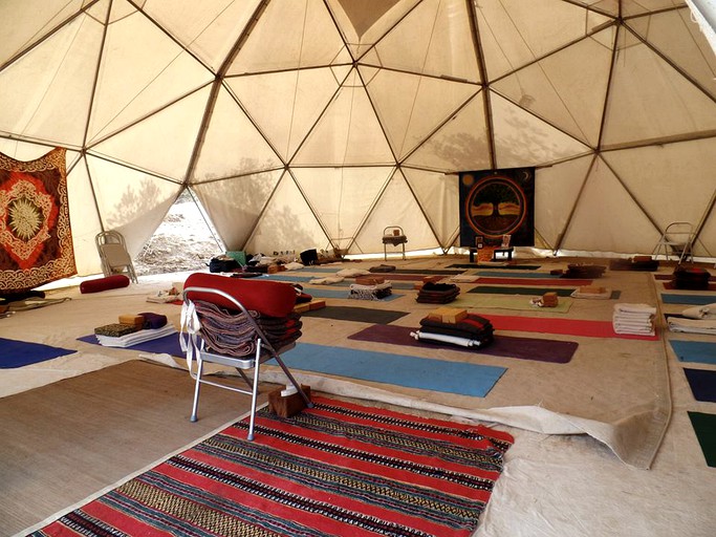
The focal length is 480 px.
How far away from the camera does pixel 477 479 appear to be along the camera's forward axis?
2521 millimetres

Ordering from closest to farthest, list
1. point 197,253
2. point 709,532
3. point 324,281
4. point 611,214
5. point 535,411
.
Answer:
1. point 709,532
2. point 535,411
3. point 324,281
4. point 611,214
5. point 197,253

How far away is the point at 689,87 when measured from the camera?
10008mm

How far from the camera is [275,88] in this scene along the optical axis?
502 inches

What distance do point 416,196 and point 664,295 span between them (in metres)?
8.49

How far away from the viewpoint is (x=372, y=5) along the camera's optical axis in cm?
1072

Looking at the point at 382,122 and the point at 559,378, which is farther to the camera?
the point at 382,122

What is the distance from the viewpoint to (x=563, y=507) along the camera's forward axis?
2270 mm

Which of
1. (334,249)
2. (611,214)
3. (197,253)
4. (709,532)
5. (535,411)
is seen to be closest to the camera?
(709,532)

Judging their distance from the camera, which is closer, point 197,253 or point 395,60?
point 395,60

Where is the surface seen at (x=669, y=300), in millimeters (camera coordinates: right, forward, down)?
(4371, 6758, 449)

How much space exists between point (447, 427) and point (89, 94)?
34.1 feet

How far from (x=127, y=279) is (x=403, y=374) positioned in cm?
874

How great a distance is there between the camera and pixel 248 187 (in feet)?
47.4

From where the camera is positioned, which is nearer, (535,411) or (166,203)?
(535,411)

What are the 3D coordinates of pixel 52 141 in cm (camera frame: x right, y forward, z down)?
(-653, 1030, -272)

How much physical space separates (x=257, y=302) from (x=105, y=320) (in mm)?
5094

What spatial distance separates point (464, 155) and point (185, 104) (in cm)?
778

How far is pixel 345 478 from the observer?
259 centimetres

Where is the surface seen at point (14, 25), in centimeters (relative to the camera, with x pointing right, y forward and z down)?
(-556, 779, -393)

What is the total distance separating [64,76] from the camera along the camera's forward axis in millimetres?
9359

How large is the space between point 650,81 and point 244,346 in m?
11.0

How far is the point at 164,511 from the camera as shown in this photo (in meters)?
2.37
